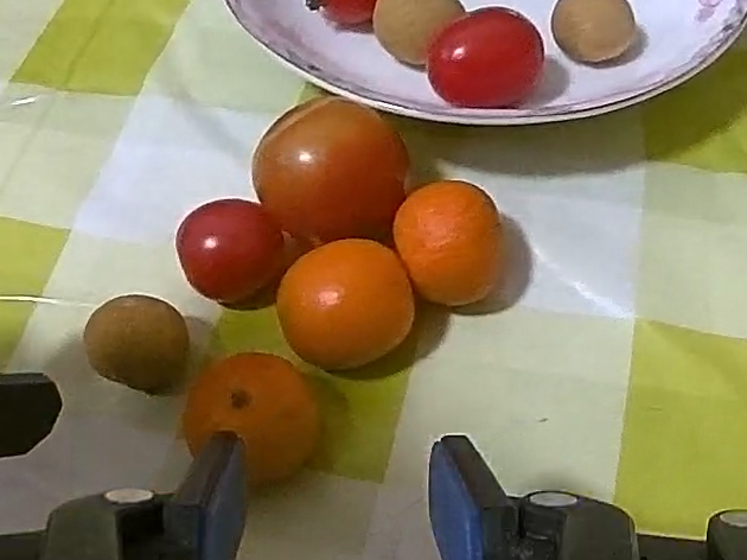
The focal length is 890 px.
If the loose longan were dragged vertically to the bottom of the photo, would the bottom-left quarter contain it?
yes

If you stood where the camera is, facing the same way, which way, right or left, would you turn your head to look straight at the loose longan?
left

Which side edge of the image is the cherry tomato located at (229, 248) close to, right or left?
left

If the robot turns its camera a little to the right, does the cherry tomato located at (229, 248) move toward the middle of the view?
no

